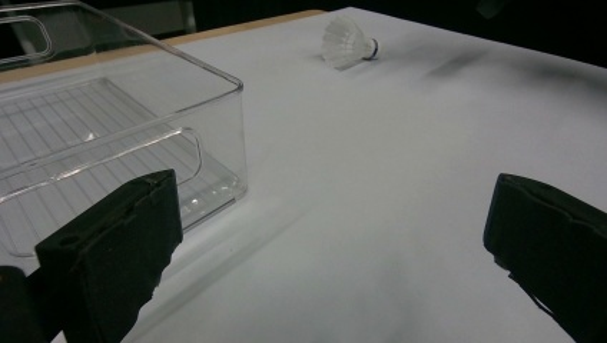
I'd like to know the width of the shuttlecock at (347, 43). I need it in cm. 6.4
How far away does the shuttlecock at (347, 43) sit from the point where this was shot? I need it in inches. 15.6
